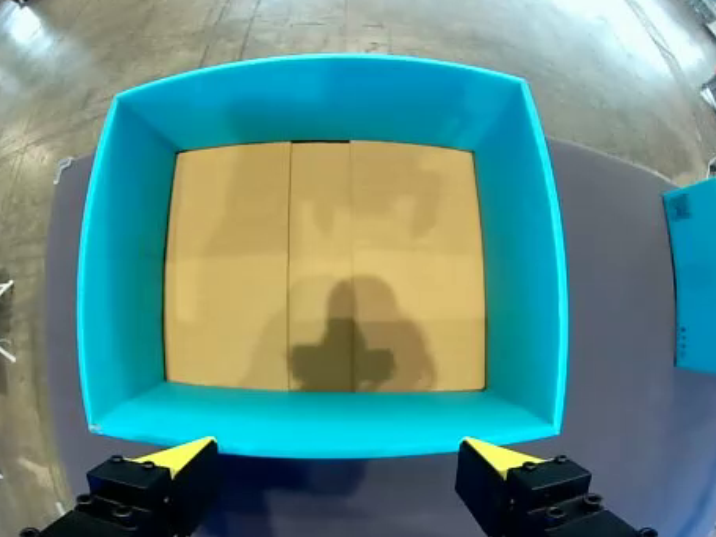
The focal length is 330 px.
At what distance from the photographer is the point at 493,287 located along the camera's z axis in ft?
1.084

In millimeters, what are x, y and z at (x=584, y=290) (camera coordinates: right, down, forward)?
(296, 17, 362)

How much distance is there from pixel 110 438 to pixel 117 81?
1.819 metres

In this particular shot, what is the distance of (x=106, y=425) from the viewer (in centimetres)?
18.0

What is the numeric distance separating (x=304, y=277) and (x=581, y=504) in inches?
12.21

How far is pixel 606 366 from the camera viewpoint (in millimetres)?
350

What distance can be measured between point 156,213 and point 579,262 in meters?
0.512

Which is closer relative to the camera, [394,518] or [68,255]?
[394,518]

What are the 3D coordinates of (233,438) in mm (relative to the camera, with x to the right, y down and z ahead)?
(-85, 114, 194)

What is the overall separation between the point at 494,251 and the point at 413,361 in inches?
5.65

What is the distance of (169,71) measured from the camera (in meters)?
1.238

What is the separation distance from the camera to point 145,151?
11.07 inches

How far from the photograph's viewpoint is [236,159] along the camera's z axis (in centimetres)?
35.2

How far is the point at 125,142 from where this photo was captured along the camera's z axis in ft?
0.795

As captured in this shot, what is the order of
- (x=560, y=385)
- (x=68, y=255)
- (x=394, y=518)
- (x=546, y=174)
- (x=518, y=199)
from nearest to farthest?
(x=560, y=385) < (x=546, y=174) < (x=518, y=199) < (x=394, y=518) < (x=68, y=255)

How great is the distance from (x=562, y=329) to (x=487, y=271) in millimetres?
142

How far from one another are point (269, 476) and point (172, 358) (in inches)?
6.80

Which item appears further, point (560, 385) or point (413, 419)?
point (413, 419)

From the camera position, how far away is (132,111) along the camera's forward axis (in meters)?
0.245

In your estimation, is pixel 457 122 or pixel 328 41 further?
pixel 328 41

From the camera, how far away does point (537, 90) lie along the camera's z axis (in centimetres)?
134.6

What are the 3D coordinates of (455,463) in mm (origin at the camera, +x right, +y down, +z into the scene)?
(116, 218, 321)

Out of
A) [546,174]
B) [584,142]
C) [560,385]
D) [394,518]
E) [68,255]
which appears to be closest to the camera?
[560,385]
